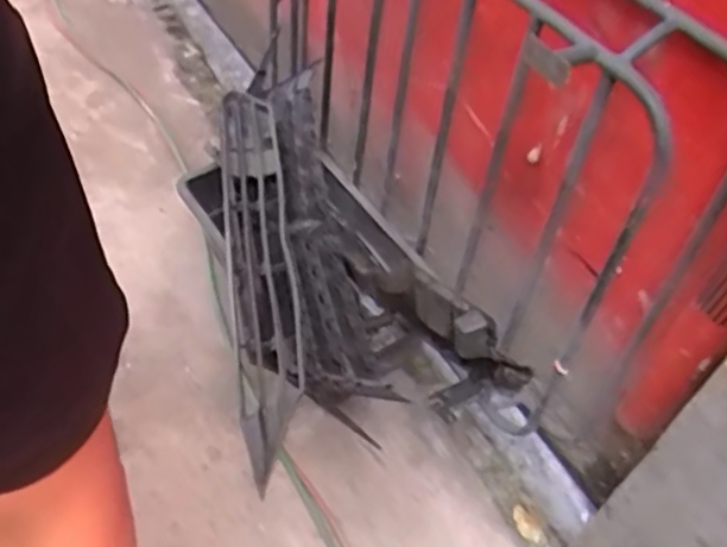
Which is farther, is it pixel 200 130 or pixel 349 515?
pixel 200 130

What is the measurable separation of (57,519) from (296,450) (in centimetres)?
109.0

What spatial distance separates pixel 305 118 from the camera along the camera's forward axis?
1.532 metres

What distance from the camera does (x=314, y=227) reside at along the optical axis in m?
1.400

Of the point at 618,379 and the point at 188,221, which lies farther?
the point at 188,221

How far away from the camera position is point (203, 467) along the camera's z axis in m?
1.348

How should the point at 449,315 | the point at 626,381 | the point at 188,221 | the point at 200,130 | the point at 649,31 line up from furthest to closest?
the point at 200,130 → the point at 188,221 → the point at 626,381 → the point at 449,315 → the point at 649,31

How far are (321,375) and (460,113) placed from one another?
57.1 cm

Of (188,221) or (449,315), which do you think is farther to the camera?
(188,221)

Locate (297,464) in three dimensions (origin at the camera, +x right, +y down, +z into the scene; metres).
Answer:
(-0.126, 0.364, 1.375)

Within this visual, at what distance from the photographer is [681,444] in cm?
100.2

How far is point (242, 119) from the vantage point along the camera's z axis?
4.713 ft

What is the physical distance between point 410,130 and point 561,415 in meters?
0.687

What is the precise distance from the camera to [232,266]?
1280mm

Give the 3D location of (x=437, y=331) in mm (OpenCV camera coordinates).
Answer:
(112, 87, 1083)

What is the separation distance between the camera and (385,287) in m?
1.208

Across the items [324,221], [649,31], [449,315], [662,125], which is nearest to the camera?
[662,125]

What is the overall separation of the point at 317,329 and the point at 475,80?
0.527m

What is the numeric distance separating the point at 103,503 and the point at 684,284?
92.5 cm

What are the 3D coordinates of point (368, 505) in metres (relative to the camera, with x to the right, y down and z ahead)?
(0.010, 0.432, 1.340)

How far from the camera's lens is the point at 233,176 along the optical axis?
4.515 ft

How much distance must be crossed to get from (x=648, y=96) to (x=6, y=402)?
759 mm

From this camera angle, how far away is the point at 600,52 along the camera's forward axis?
2.769 ft
